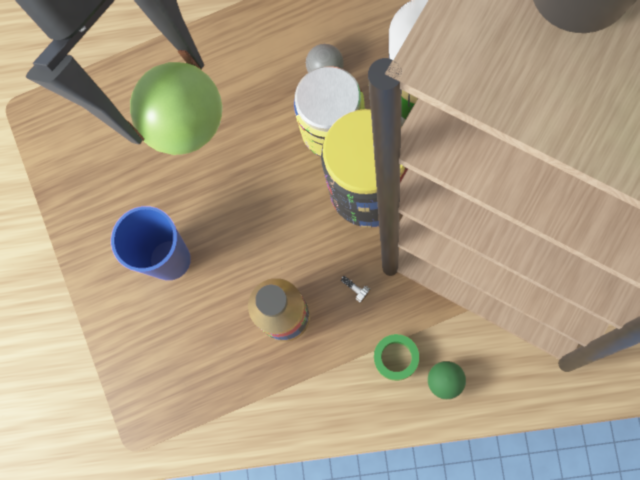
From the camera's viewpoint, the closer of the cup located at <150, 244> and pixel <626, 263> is pixel <626, 263>.
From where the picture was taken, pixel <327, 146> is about 878 mm away.
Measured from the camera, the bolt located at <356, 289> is 978 mm away.
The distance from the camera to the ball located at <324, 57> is 1008 mm.
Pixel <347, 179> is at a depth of 870 mm.
